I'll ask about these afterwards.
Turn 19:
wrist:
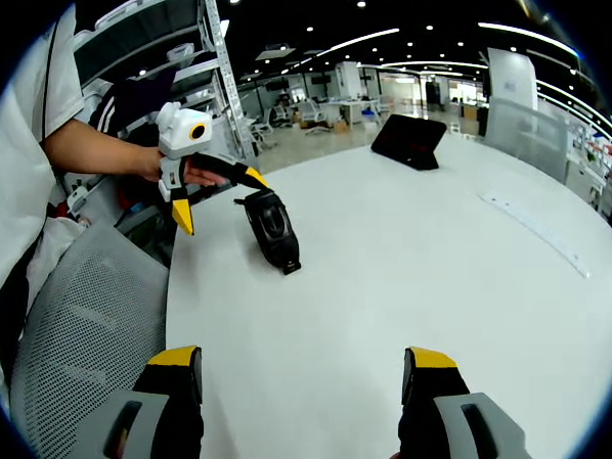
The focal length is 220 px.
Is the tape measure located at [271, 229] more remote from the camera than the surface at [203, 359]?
yep

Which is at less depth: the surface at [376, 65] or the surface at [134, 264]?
The surface at [376, 65] and the surface at [134, 264] differ in depth, and the closer of them is the surface at [134, 264].

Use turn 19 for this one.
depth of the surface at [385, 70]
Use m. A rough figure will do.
The surface at [385, 70] has a depth from the camera of 4.40 meters.

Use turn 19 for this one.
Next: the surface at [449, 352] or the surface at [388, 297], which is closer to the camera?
Of the two, the surface at [449, 352] and the surface at [388, 297], the one nearest the camera is the surface at [449, 352].

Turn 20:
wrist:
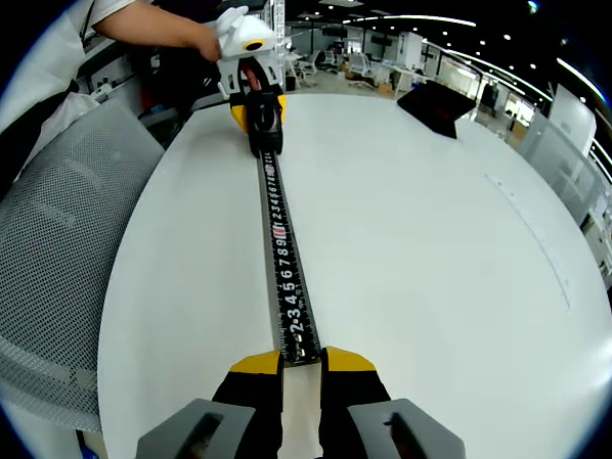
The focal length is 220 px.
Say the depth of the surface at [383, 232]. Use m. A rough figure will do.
The distance from the camera to the surface at [383, 232] is 0.19 meters.

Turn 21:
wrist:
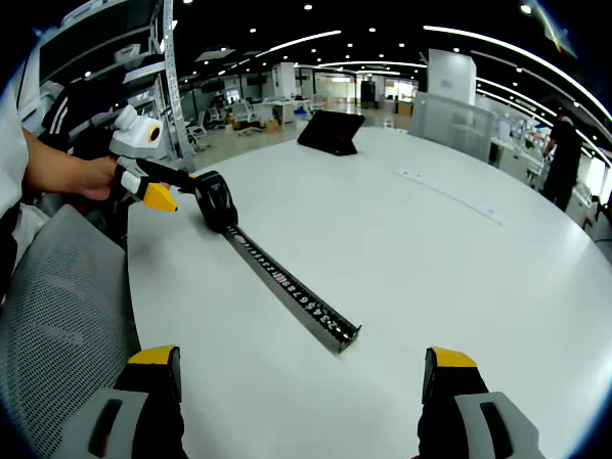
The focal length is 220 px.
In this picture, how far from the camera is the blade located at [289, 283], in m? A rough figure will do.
Seen from the camera, the blade located at [289, 283] lies at a depth of 0.22 meters.

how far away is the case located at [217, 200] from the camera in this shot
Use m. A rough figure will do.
The estimated depth of the case located at [217, 200] from the camera is 0.31 meters.

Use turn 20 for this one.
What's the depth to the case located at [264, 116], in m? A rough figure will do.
The case located at [264, 116] is at a depth of 0.25 meters.

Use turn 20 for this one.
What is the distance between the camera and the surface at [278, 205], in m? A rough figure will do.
Looking through the camera, the surface at [278, 205] is about 0.20 meters away.

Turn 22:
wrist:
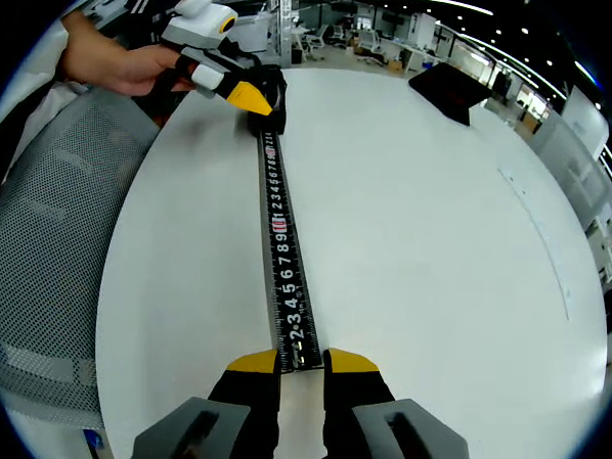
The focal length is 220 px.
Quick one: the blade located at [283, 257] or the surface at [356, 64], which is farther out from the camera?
Given the surface at [356, 64] and the blade located at [283, 257], the farther one from the lens is the surface at [356, 64].

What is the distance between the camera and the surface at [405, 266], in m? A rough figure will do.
The depth of the surface at [405, 266] is 0.15 meters.

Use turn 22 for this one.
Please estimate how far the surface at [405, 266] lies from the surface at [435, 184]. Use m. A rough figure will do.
The straight-line distance between the surface at [405, 266] and the surface at [435, 184] is 0.12 meters.

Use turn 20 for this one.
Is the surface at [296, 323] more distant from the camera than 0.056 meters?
yep

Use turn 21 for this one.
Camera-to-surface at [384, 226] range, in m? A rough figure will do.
Seen from the camera, the surface at [384, 226] lies at a depth of 0.30 meters.

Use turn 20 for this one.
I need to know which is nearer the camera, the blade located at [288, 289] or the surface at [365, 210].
Comparing the blade located at [288, 289] and the surface at [365, 210], the smaller distance from the camera belongs to the blade located at [288, 289].

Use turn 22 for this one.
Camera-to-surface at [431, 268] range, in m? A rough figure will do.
The distance from the camera to the surface at [431, 268] is 0.15 meters.

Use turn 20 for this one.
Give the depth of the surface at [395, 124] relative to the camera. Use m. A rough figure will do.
The distance between the camera and the surface at [395, 124] comes out to 0.38 meters.

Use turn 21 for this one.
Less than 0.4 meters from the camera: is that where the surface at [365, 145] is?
nope

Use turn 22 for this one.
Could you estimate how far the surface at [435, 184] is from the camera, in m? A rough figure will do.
The distance from the camera to the surface at [435, 184] is 0.21 meters.

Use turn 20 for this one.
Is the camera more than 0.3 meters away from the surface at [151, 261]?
nope

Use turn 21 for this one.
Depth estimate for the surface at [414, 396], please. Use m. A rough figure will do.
The image puts the surface at [414, 396] at a depth of 0.12 meters.

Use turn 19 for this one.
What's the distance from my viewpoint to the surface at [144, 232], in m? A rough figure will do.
The image puts the surface at [144, 232] at a depth of 1.34 meters.

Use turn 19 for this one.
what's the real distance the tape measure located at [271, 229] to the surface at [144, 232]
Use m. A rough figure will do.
Taking depth into account, the tape measure located at [271, 229] and the surface at [144, 232] are 1.62 meters apart.

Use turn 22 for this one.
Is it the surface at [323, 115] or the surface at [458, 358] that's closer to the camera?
Depth-wise, of the surface at [323, 115] and the surface at [458, 358], the nearer is the surface at [458, 358].

